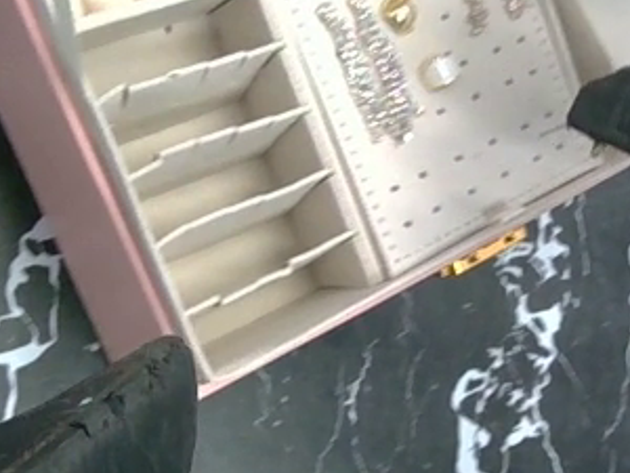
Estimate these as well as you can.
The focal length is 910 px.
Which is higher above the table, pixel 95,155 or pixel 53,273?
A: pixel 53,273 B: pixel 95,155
B
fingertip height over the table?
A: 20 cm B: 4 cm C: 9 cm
A
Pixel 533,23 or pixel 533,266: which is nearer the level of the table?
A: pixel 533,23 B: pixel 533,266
B
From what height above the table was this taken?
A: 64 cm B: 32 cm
B
